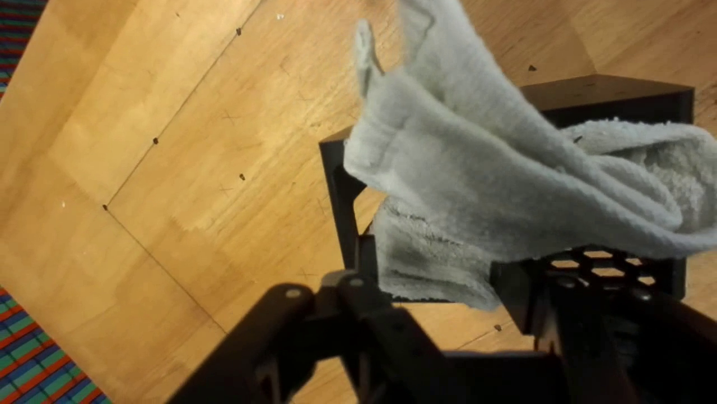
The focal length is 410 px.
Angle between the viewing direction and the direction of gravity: 25 degrees
